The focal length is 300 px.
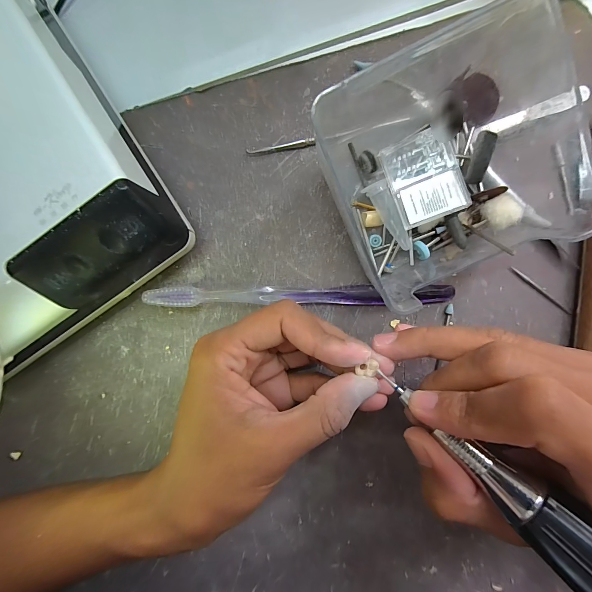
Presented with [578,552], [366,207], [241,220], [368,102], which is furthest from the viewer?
[241,220]

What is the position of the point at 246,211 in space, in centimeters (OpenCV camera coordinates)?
(-3.3, -5.7, 19.8)

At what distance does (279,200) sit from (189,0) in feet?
0.517

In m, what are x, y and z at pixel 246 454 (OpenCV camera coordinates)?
(-0.021, 0.069, 0.129)

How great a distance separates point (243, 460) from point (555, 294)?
19.7 centimetres

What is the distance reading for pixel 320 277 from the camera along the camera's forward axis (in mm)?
192

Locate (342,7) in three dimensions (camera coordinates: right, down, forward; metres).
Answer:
(0.032, -0.200, 0.205)

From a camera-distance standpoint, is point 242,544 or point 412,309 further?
point 242,544

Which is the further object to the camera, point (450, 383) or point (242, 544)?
point (242, 544)

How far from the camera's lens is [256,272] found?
0.645 ft

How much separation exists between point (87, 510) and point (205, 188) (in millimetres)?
194

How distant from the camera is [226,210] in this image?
0.654 ft

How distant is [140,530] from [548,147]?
302 mm

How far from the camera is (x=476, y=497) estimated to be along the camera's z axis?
11.1cm

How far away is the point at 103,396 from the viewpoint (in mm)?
204

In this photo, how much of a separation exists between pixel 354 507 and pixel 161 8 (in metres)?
0.358

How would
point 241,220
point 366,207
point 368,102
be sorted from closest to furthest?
point 368,102, point 366,207, point 241,220

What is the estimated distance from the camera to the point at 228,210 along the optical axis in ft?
0.653

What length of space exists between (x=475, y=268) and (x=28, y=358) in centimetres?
28.1

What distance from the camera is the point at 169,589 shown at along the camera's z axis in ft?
0.650

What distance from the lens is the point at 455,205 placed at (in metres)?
0.153

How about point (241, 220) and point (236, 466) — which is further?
point (241, 220)

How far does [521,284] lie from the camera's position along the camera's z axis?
178mm
